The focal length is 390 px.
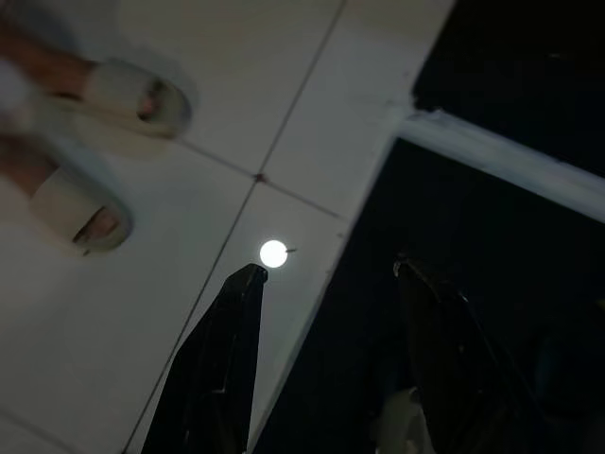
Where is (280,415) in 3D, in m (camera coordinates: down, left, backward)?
(0.333, 0.049, -0.662)

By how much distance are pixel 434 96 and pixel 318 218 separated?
29.7 centimetres

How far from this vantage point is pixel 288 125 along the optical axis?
687 mm

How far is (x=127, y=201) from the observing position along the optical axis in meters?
0.685

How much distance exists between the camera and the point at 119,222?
66.1 cm

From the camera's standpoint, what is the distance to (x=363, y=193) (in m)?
0.675

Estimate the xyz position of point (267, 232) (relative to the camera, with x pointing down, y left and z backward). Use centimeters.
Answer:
(1.3, 7.4, -68.2)

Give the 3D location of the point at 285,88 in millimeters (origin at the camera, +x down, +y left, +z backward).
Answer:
(-246, 43, -692)

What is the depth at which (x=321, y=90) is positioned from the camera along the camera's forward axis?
0.688 meters

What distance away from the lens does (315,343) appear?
0.667 meters

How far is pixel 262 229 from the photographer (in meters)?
0.683

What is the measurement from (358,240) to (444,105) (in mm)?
282

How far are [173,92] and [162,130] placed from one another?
0.070 meters

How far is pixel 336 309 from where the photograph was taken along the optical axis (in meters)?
0.668

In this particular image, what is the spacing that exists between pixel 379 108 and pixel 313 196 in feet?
0.641

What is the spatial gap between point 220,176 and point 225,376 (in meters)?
0.644

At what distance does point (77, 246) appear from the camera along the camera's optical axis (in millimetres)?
675

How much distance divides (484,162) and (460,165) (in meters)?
0.041
